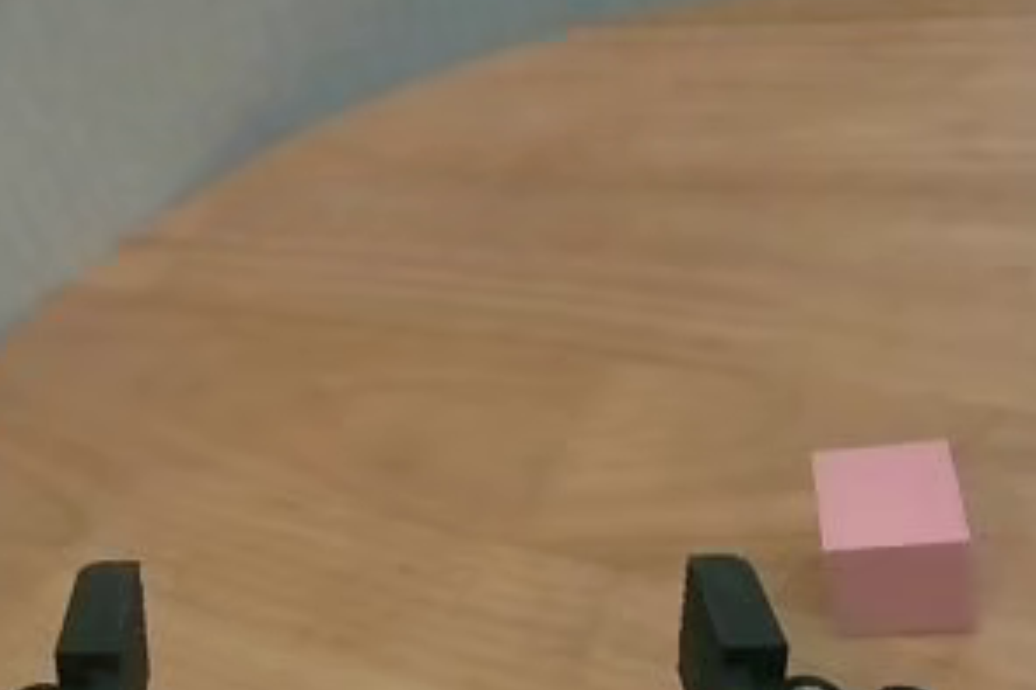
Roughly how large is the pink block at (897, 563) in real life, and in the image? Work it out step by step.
True span ≈ 4.1 cm
Opposite edges: (884, 448), (906, 632)
Apparent span = √((906 - 884)² + (632 - 448)²) = 185 px
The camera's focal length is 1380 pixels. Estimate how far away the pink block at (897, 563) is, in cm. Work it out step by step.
Depth = focal length × true span / apparent span = 1380 × 4.1 / 185 = 30.6 cm
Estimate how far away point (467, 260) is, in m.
0.481
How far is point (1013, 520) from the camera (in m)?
0.324
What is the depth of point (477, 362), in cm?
43.5
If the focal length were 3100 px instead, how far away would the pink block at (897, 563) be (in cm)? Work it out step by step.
Depth = focal length × true span / apparent span = 3100 × 4.1 / 185 = 68.7 cm
